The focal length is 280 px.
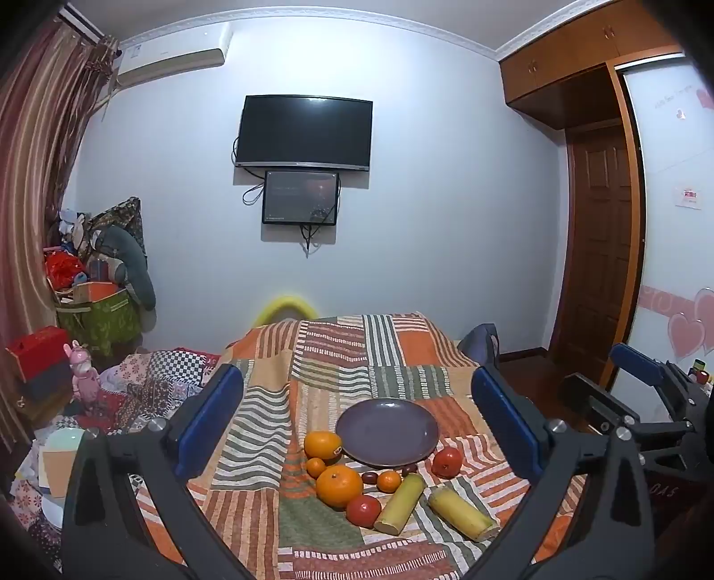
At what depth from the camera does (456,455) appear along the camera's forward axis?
13.84 inches

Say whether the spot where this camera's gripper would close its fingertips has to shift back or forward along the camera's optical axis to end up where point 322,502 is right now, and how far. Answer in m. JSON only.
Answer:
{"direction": "forward", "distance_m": 0.162}

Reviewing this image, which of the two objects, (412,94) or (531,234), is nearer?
(412,94)

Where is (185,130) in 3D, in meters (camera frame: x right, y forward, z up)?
(-1.021, 1.186, 0.932)

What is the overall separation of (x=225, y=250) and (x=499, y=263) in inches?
70.02

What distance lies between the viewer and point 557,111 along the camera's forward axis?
1.33 m

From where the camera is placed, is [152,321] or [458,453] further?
[152,321]

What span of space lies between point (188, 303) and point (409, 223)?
140.0cm

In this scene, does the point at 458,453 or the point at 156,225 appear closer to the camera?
the point at 458,453

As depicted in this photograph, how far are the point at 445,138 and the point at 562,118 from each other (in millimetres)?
1147

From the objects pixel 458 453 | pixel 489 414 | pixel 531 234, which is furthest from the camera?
pixel 531 234

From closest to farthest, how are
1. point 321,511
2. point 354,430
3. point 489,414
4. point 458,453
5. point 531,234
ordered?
point 489,414 < point 321,511 < point 458,453 < point 354,430 < point 531,234

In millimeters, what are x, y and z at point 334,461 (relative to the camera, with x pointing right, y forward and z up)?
(-40, 391, -288)

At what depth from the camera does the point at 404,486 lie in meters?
0.31

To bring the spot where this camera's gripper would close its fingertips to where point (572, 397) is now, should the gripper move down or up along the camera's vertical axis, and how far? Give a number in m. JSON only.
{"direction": "down", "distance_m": 0.024}

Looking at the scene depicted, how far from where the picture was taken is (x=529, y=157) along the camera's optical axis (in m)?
1.64

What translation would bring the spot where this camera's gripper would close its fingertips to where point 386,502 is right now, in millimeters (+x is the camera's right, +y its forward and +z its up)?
(39, 150, -250)

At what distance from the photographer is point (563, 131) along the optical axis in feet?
5.18

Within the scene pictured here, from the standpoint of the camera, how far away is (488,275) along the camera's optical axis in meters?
1.75

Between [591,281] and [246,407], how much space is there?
229.1cm

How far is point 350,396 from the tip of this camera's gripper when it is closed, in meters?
0.50

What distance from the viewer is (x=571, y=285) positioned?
174.1 centimetres

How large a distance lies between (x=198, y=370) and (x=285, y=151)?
112.8 cm

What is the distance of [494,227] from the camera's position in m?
1.69

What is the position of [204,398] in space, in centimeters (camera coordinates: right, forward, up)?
(-6.0, 8.9, -4.3)

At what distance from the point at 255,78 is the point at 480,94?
60.17 inches

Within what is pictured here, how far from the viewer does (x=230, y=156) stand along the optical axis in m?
1.29
